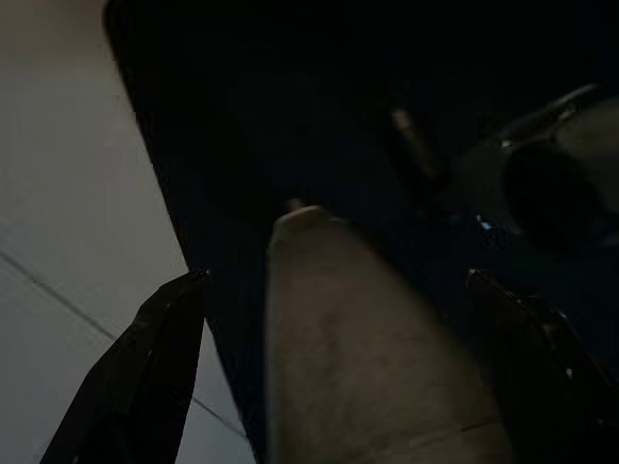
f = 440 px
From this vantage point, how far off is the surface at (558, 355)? 7.2 centimetres
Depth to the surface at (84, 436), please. 6.2 centimetres
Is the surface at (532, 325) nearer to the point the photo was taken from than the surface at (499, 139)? yes
